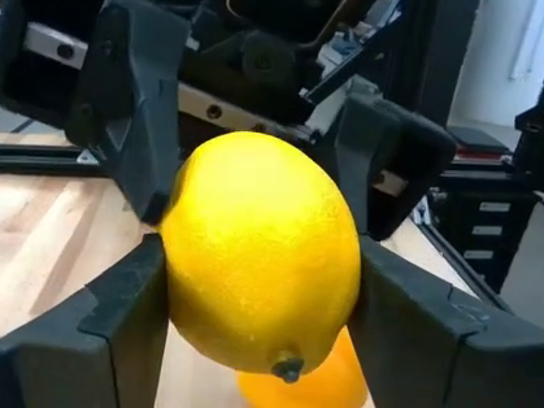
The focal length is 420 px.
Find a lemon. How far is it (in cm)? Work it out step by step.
Location: (259, 225)
Opposite edges: (219, 363), (299, 150)
Apparent size = √((299 − 219)² + (363 − 150)²) = 228 px
True size ≈ 5.0 cm
Distance from the camera = focal length × true size ÷ apparent size = 420 × 5.0 ÷ 228 = 9.2 cm
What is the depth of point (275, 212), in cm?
8.5
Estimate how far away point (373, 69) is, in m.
0.554
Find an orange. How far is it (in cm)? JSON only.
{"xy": [331, 387], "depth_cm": 23.2}
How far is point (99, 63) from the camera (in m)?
0.144
